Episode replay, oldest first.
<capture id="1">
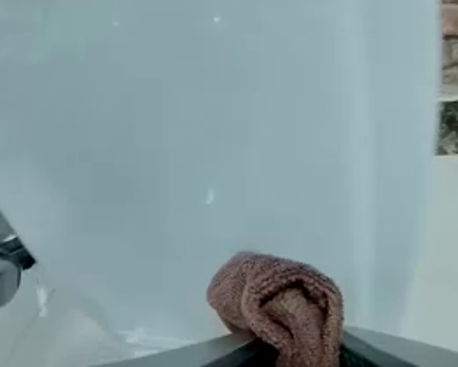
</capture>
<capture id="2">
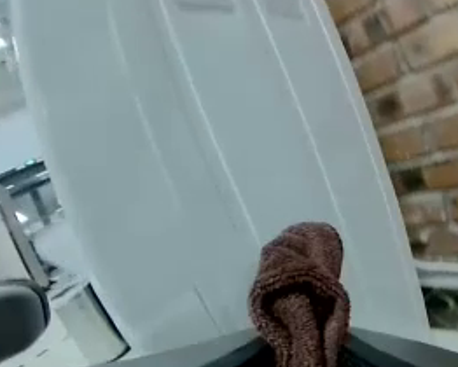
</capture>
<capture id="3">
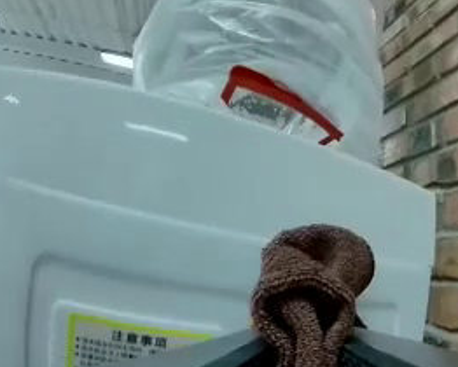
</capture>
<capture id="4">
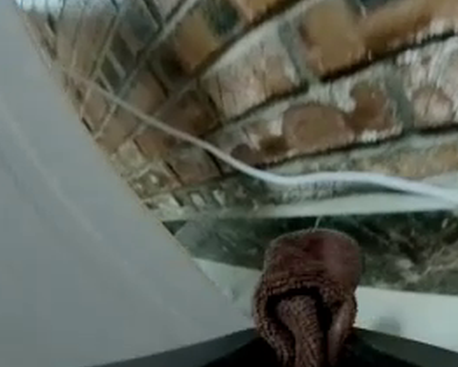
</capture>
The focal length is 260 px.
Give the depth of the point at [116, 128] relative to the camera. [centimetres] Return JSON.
{"value_cm": 49.4}
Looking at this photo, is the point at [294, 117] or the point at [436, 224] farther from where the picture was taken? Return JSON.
{"value": "point at [294, 117]"}
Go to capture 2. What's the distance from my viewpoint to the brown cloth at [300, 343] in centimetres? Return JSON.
{"value_cm": 7.3}
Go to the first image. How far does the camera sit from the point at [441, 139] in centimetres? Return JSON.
{"value_cm": 40.2}
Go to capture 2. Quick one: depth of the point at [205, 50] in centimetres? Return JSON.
{"value_cm": 16.7}
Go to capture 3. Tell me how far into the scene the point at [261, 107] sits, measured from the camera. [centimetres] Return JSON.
{"value_cm": 18.2}
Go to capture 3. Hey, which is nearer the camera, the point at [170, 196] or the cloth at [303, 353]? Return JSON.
{"value": "cloth at [303, 353]"}
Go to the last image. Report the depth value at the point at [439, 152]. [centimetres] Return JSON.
{"value_cm": 14.8}
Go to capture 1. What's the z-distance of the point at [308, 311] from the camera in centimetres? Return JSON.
{"value_cm": 7.8}
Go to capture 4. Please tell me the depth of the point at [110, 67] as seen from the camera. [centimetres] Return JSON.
{"value_cm": 38.2}
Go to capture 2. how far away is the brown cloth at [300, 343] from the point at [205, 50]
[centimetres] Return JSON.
{"value_cm": 17.0}
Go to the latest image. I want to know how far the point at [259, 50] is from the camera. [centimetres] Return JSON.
{"value_cm": 20.6}
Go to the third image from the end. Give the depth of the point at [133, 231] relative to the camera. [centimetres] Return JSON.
{"value_cm": 13.2}
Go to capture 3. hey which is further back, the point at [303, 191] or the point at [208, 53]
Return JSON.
{"value": "point at [208, 53]"}
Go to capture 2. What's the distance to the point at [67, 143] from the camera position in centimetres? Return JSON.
{"value_cm": 12.2}
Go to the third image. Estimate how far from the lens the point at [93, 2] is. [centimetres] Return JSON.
{"value_cm": 254.5}
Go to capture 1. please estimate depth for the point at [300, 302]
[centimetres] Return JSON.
{"value_cm": 8.1}
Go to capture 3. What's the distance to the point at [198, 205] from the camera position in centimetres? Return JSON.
{"value_cm": 11.1}
